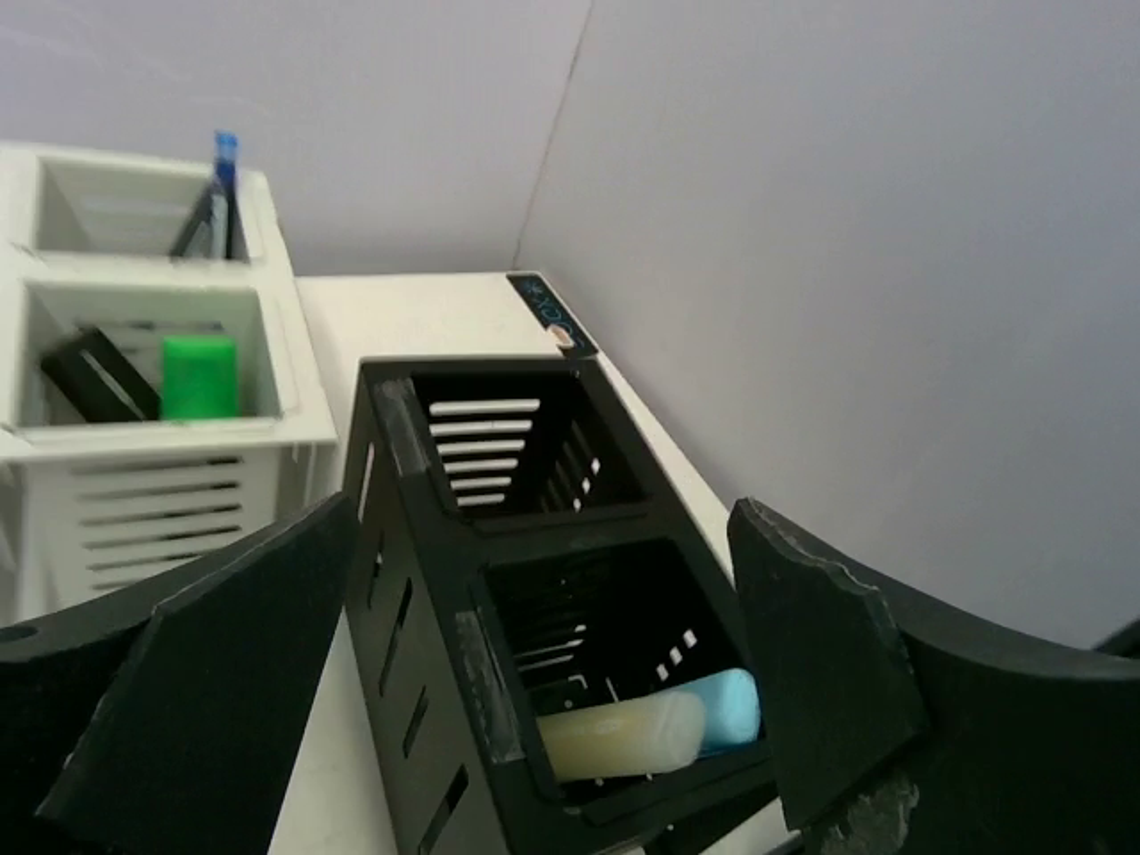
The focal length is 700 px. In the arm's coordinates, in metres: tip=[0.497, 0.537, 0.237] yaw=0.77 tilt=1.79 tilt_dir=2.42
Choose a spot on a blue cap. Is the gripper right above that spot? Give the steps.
Blue cap: pixel (729, 708)
Going straight down, the gripper lands at: (461, 695)
Gap right in the picture: about 0.078 m
Gap up in the picture: about 0.005 m
Picture right, in the arm's axes = (cos(yaw), sin(yaw)) = (cos(0.77), sin(0.77)) = (0.718, 0.696)
Picture up, in the arm's axes = (-sin(yaw), cos(yaw)) = (-0.696, 0.718)
Move = gap right * picture right + gap up * picture up = 0.078 * (0.718, 0.696) + 0.005 * (-0.696, 0.718) = (0.053, 0.058) m
Target = tip + move = (0.497, 0.537) + (0.053, 0.058) = (0.550, 0.595) m
Distance to move = sqrt(0.053^2 + 0.058^2) = 0.079 m
Lined up (within 0.02 m)? 0.079 >= 0.02, so no
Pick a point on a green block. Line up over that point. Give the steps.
Green block: pixel (196, 374)
Going straight down, the gripper lands at: (461, 695)
Gap right in the picture: about -0.116 m
Gap up in the picture: about 0.111 m
Picture right, in the arm's axes = (cos(yaw), sin(yaw)) = (cos(0.77), sin(0.77)) = (0.718, 0.696)
Picture up, in the arm's axes = (-sin(yaw), cos(yaw)) = (-0.696, 0.718)
Move = gap right * picture right + gap up * picture up = -0.116 * (0.718, 0.696) + 0.111 * (-0.696, 0.718) = (-0.161, -0.001) m
Target = tip + move = (0.497, 0.537) + (-0.161, -0.001) = (0.336, 0.536) m
Distance to move = sqrt((-0.161)^2 + (-0.001)^2) = 0.161 m
Already lined up (within 0.02 m)? 0.161 >= 0.02, so no
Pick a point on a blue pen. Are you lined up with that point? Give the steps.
Blue pen: pixel (223, 179)
Going straight down, the gripper lands at: (461, 695)
Gap right in the picture: about -0.148 m
Gap up in the picture: about 0.216 m
Picture right, in the arm's axes = (cos(yaw), sin(yaw)) = (cos(0.77), sin(0.77)) = (0.718, 0.696)
Picture up, in the arm's axes = (-sin(yaw), cos(yaw)) = (-0.696, 0.718)
Move = gap right * picture right + gap up * picture up = -0.148 * (0.718, 0.696) + 0.216 * (-0.696, 0.718) = (-0.257, 0.052) m
Target = tip + move = (0.497, 0.537) + (-0.257, 0.052) = (0.240, 0.589) m
Distance to move = sqrt((-0.257)^2 + 0.052^2) = 0.262 m
Lined up (within 0.02 m)? 0.262 >= 0.02, so no
